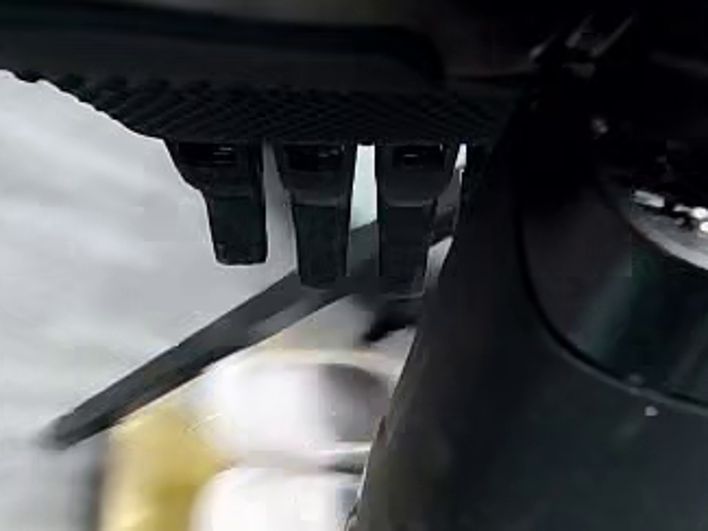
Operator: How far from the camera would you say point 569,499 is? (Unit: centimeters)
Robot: 6cm
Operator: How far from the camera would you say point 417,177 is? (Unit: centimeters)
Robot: 13cm
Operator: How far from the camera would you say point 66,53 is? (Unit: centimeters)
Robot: 6cm
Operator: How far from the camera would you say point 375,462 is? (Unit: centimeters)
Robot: 8cm
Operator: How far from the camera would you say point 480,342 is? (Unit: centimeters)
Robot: 6cm
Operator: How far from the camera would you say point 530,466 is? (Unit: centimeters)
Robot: 6cm
